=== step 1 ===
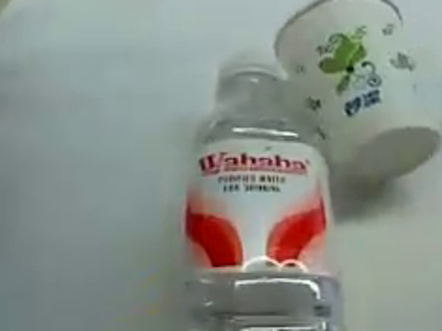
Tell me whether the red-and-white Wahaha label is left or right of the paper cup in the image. left
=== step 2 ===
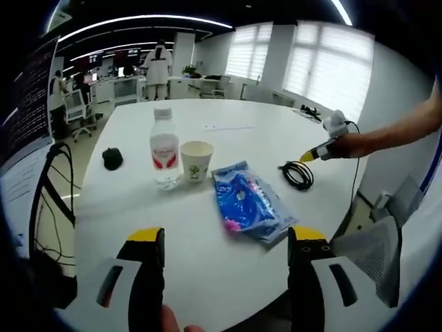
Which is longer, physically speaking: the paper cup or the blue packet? the blue packet
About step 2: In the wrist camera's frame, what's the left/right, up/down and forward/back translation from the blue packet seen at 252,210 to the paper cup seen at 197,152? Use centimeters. 11.3 centimeters to the left, then 11.3 centimeters up, then 4.9 centimeters forward
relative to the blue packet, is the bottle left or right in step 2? left
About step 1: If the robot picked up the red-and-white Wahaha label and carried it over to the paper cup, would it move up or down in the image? up
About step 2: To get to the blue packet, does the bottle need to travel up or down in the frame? down
